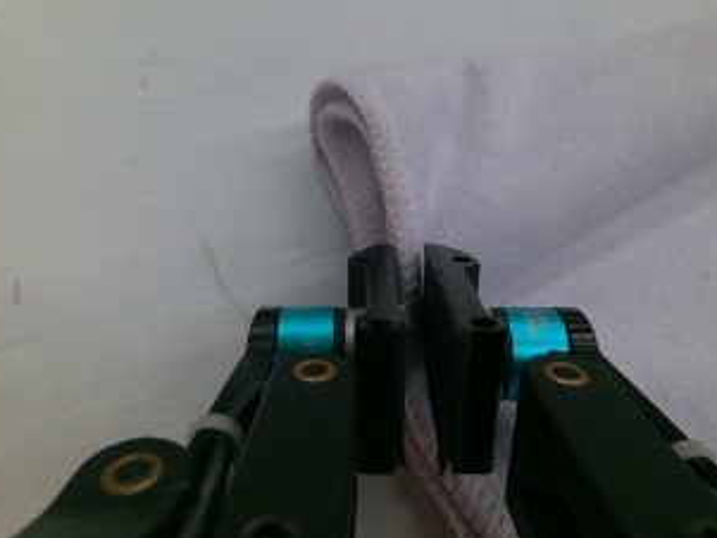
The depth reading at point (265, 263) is 12.5 centimetres.
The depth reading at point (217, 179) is 13.6 centimetres.
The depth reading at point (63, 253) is 12.0 centimetres.
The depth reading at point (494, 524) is 8.4 centimetres.
